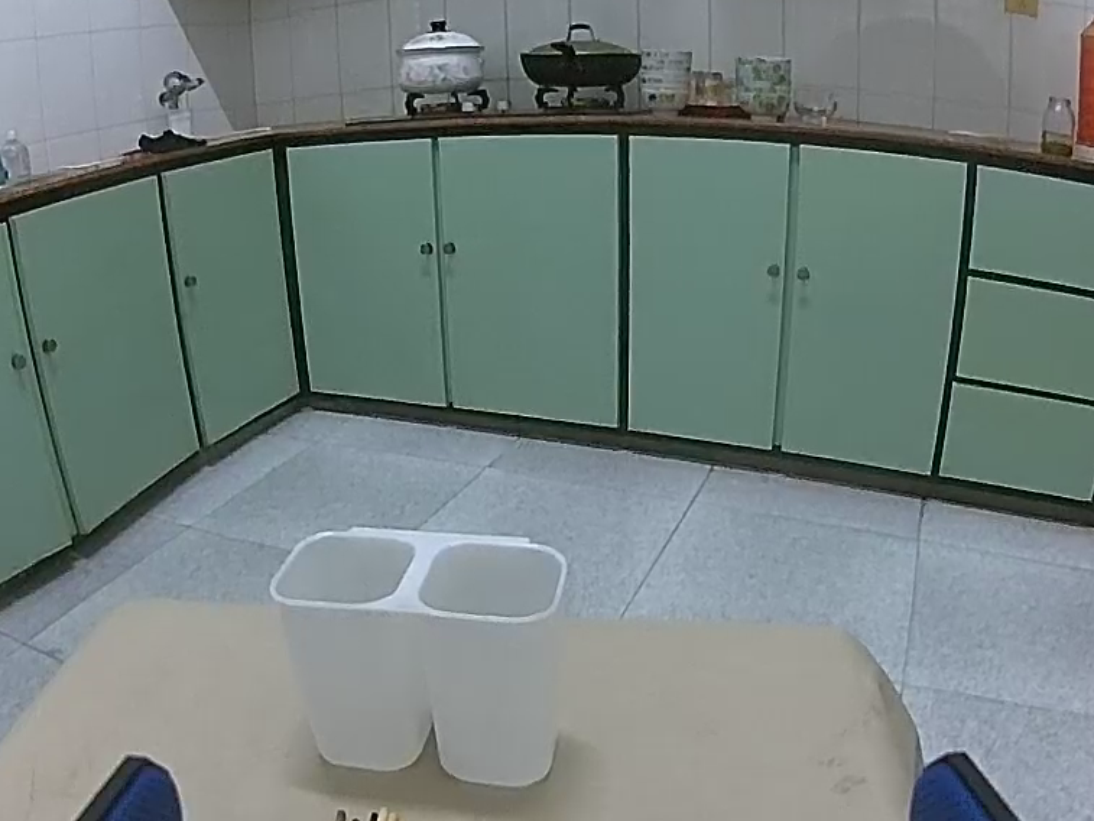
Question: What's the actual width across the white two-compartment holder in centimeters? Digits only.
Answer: 14

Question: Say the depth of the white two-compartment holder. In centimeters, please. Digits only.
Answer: 45

